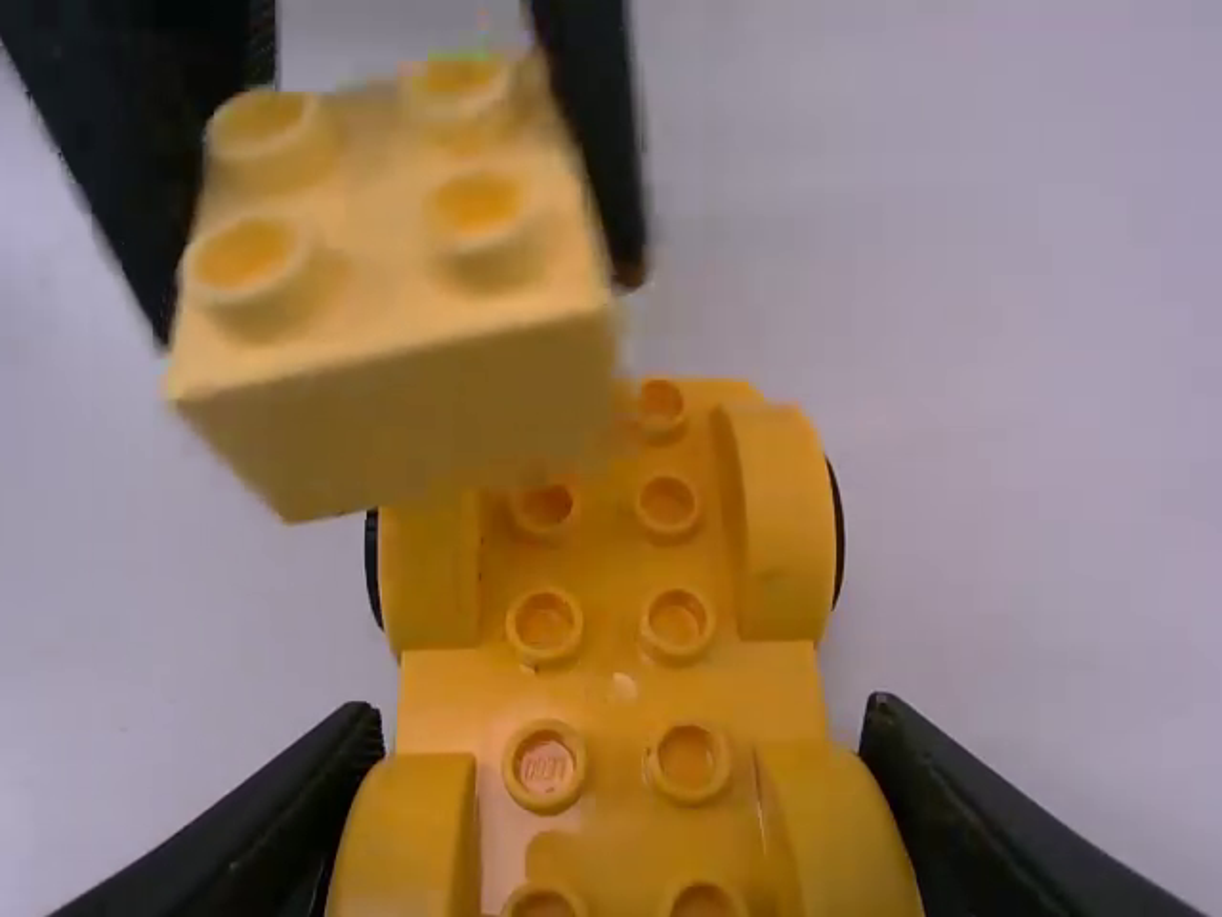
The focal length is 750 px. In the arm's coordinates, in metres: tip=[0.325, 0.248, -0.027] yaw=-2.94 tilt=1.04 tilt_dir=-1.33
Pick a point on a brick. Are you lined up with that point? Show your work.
Brick: at (384, 287)
Spot straight below the gripper: (618, 742)
Gap right in the image ≈ -0.013 m
Gap up in the image ≈ 0.018 m
Image right, in the arm's axes = (cos(yaw), sin(yaw)) = (cos(-2.94), sin(-2.94)) = (-0.980, -0.200)
Image up, in the arm's axes = (-sin(yaw), cos(yaw)) = (0.200, -0.980)
Move = gap right × image right + gap up × image up = -0.013 × (-0.980, -0.200) + 0.018 × (0.200, -0.980) = (0.016, -0.015) m
Target = tip + move = (0.325, 0.248) + (0.016, -0.015) = (0.341, 0.233) m
Distance to move = √(0.016² + (-0.015)²) = 0.022 m
Lined up (within 0.02 m)? 0.022 ≥ 0.02, so no
